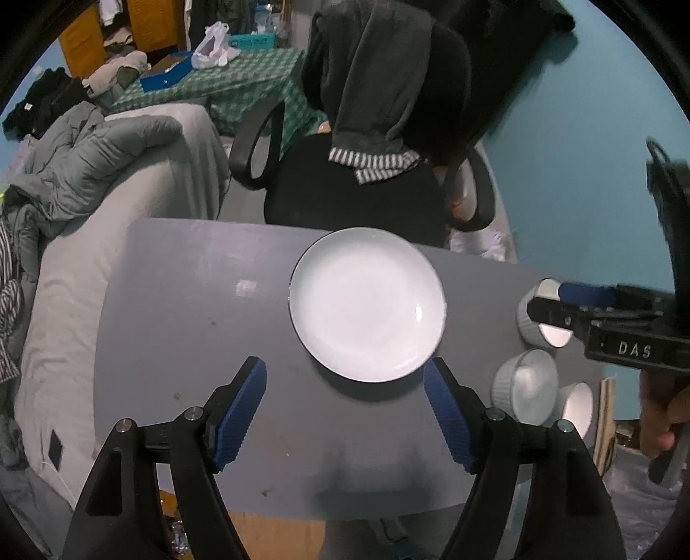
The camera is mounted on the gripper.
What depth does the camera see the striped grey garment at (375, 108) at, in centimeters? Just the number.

56.0

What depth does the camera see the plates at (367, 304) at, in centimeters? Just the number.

29.3

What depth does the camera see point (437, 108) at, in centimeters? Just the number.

52.6

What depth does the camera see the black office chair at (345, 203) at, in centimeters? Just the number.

59.9

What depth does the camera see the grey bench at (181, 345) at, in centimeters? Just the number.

26.5

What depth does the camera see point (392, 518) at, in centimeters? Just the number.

24.3

